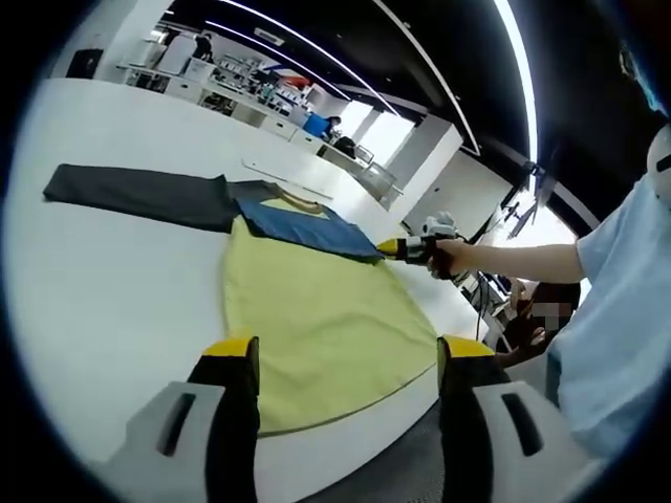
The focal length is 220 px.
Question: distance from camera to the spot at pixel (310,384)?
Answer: Roughly 166 mm.

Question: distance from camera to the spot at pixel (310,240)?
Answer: Roughly 361 mm.

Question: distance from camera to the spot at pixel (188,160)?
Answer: Roughly 317 mm.

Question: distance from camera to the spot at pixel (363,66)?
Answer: Roughly 3668 mm.

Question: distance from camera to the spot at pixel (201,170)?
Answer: Roughly 325 mm.

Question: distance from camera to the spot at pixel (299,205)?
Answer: Roughly 444 mm.

